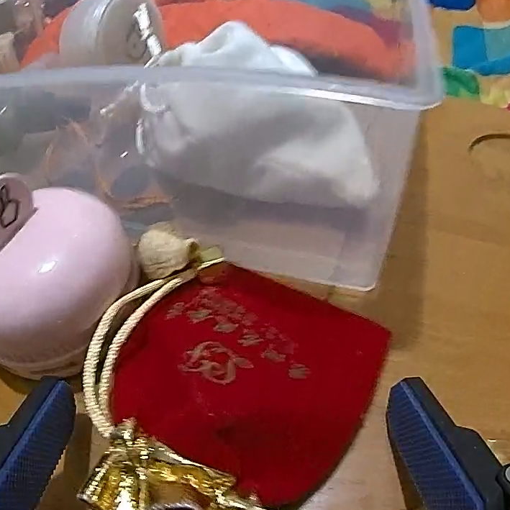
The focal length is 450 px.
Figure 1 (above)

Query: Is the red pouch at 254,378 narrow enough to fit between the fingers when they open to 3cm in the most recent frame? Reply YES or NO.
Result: NO
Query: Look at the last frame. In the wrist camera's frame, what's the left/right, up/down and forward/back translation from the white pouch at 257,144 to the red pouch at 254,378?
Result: left: 0.1cm, down: 5.9cm, back: 0.3cm
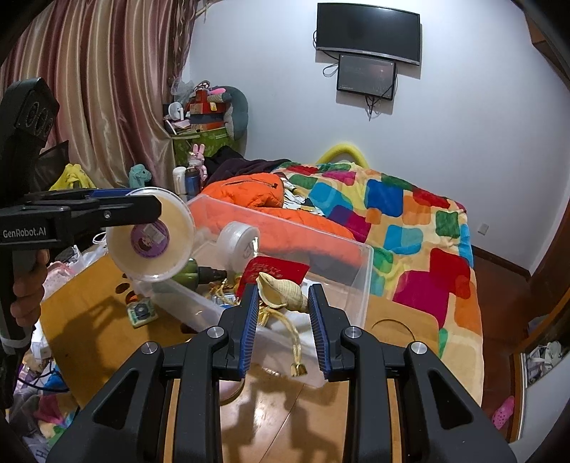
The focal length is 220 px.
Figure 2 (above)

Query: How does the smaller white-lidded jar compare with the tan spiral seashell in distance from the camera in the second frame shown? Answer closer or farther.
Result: farther
